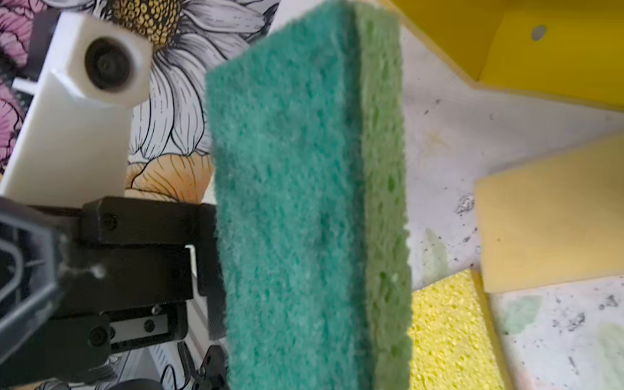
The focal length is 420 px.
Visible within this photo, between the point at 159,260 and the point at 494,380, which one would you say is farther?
the point at 494,380

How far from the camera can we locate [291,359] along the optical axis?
4.07 inches

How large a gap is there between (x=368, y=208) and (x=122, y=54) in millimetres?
158

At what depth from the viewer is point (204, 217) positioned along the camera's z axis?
22.3 cm

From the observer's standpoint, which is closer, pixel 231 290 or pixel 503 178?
pixel 231 290

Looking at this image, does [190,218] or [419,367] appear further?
[419,367]

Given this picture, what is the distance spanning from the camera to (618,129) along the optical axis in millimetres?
232

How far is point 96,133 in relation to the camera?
0.202 metres

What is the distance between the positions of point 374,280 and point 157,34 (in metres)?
0.537

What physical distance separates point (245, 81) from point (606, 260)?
0.663 ft

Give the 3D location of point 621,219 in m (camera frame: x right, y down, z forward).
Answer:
(0.162, 0.012, 0.204)

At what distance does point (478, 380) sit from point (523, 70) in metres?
0.191

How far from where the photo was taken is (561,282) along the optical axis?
0.223 meters

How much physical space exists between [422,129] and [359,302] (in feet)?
0.905

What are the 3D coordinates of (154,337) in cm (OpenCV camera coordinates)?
(-7.6, 6.7, 21.2)

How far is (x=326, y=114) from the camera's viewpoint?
0.296 feet

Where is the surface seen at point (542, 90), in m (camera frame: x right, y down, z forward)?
(0.148, -0.062, 0.260)

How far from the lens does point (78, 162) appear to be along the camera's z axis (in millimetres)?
200

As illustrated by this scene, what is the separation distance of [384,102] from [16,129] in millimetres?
543

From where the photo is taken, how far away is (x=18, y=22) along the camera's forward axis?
1.563 feet

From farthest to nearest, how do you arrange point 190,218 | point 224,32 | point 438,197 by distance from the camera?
1. point 224,32
2. point 438,197
3. point 190,218

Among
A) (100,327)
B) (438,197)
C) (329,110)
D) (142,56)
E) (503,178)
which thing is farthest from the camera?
(438,197)

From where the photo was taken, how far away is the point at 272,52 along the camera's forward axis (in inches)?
4.20
